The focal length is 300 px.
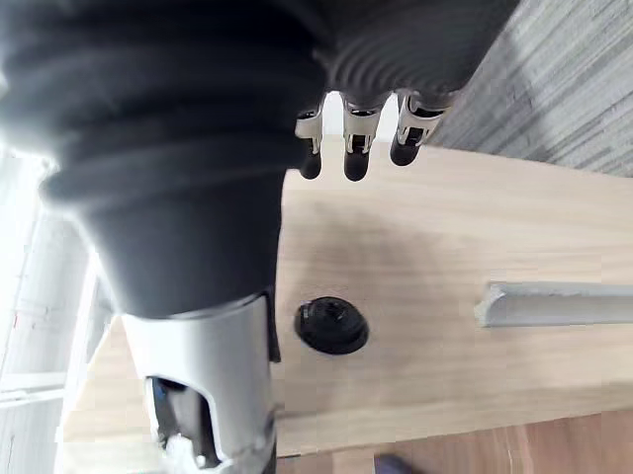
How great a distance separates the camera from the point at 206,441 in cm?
6.1

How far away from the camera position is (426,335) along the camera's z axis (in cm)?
10.2

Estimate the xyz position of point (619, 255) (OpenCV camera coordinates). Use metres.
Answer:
(0.156, 0.003, 0.145)

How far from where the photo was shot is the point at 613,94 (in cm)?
64.5

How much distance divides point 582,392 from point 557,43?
1.075 meters

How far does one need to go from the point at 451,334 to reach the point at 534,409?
31 mm

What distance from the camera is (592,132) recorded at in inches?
27.08

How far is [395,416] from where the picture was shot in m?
0.092

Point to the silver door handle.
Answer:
(554, 303)

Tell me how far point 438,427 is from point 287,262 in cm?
9.0

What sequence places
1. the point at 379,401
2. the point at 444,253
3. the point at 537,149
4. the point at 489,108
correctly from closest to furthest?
the point at 379,401 < the point at 444,253 < the point at 537,149 < the point at 489,108

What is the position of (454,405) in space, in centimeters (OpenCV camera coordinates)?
(4.5, 4.9, 9.2)

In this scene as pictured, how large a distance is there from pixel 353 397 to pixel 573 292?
0.293 feet

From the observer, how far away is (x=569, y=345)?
104 mm

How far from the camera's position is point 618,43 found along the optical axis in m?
0.630

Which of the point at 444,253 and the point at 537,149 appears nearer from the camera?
the point at 444,253

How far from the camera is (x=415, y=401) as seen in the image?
9.3 centimetres

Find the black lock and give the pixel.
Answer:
(333, 327)

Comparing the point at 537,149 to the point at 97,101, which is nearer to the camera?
the point at 97,101
